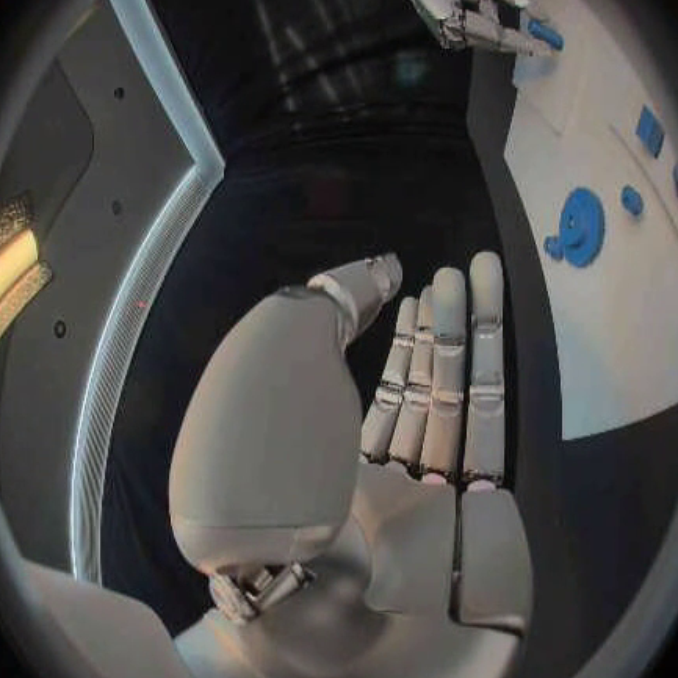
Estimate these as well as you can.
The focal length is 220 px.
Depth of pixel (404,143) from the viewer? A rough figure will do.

92 centimeters.

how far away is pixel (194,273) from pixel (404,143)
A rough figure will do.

130 centimeters.

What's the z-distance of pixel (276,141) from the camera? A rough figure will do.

117 centimeters.

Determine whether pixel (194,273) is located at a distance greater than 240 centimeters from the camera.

No.

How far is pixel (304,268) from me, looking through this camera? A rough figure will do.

82 centimeters.

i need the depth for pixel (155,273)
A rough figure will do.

113 centimeters.

